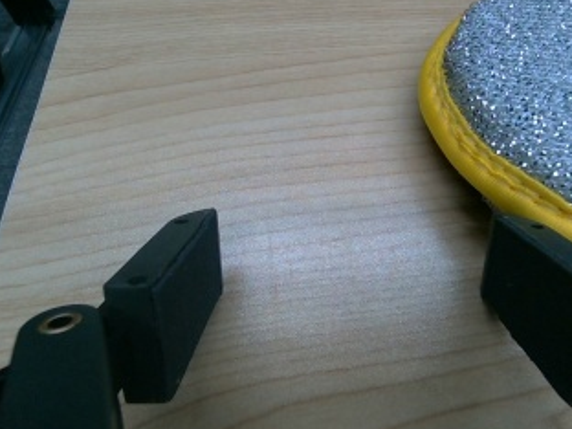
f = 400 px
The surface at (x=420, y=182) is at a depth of 12.4 cm.
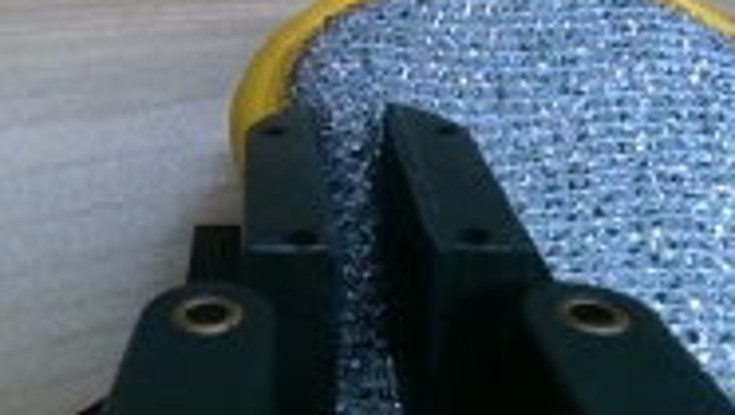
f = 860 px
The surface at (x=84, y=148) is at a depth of 14.8 cm.
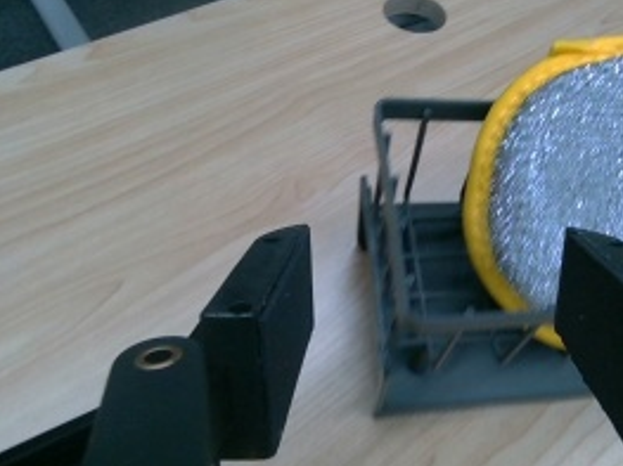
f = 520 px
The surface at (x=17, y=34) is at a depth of 136.0 cm.
